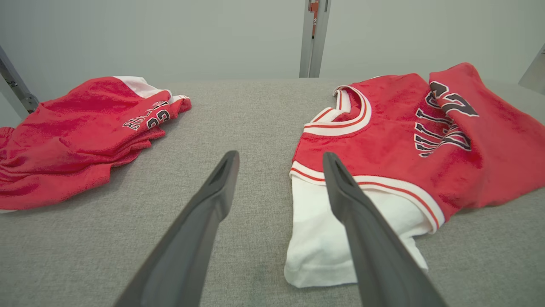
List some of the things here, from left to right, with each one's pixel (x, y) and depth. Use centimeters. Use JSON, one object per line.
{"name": "red jersey", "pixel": [70, 146], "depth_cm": 19.7}
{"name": "red jersey", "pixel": [447, 144], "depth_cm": 20.8}

